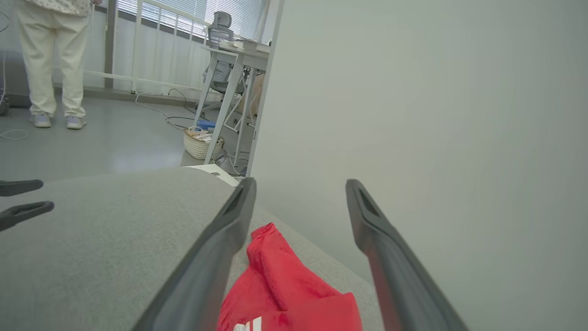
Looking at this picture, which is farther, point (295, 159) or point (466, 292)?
point (295, 159)

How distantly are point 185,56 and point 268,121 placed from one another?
108.02 inches

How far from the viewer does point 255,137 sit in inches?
35.27

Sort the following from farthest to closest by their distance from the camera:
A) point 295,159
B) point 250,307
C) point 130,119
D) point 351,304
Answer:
point 130,119
point 295,159
point 250,307
point 351,304

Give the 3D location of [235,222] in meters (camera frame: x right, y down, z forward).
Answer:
(-0.021, 0.021, 0.084)

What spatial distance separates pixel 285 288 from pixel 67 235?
35.3 centimetres

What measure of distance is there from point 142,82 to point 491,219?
130.31 inches

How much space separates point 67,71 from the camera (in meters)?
1.368

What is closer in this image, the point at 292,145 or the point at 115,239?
the point at 115,239

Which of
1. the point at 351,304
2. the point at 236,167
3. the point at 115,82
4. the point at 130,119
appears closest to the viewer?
the point at 351,304

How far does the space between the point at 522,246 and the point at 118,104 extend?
3.255 m

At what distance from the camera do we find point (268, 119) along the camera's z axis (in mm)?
834

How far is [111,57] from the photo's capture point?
2.331 metres

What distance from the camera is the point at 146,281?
30.3 cm

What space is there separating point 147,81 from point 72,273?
3.036 meters

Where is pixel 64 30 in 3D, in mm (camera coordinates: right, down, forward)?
(-1371, -819, 1265)

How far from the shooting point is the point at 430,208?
50.1 cm

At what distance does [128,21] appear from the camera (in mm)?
2313

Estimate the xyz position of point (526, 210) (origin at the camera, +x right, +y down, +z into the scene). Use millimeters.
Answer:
(423, 80, 390)

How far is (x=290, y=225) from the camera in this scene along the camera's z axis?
81.2 cm

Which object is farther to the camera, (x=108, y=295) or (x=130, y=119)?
(x=130, y=119)

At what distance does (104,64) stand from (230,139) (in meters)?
1.651

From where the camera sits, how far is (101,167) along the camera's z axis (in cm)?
122.4
